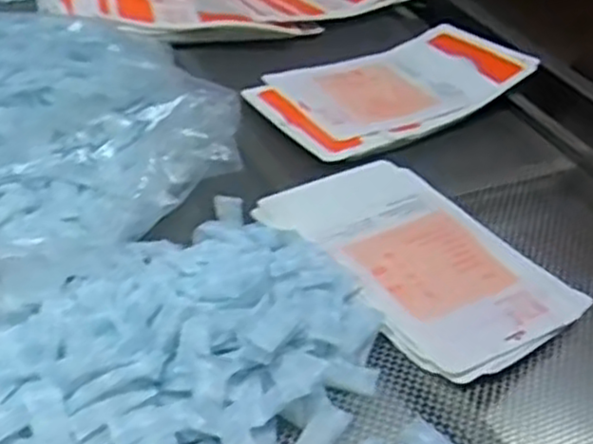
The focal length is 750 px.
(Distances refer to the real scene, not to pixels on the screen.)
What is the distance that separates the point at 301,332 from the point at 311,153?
1.192 ft

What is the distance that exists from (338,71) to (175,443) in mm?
735

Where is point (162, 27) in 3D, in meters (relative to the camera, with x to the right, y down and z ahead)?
(-0.203, -0.298, 1.172)

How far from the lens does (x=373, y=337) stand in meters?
0.697

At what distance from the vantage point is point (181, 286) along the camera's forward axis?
68.2cm

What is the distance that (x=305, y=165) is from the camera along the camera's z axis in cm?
99.2

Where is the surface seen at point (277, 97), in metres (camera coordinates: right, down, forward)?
(-0.025, -0.173, 1.050)

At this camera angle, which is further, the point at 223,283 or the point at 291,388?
the point at 223,283

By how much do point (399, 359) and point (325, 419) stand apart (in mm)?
107

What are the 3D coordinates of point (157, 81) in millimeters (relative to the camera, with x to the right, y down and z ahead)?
(-158, -160, 871)

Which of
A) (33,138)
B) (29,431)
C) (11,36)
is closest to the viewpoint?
(29,431)

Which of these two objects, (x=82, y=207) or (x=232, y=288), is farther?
(x=82, y=207)

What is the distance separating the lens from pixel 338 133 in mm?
1005

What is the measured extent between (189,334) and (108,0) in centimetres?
70.5

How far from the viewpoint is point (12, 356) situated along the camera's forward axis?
0.612 m

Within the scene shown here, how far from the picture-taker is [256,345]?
0.625 metres

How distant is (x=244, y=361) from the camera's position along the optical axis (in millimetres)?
622

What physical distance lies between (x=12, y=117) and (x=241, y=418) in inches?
17.86

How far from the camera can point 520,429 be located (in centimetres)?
66.1

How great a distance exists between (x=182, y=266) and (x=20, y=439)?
0.716 feet

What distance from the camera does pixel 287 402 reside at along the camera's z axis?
1.969 feet

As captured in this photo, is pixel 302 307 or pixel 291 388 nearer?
pixel 291 388

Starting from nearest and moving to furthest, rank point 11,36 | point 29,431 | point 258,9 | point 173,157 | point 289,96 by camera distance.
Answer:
point 29,431
point 173,157
point 11,36
point 289,96
point 258,9
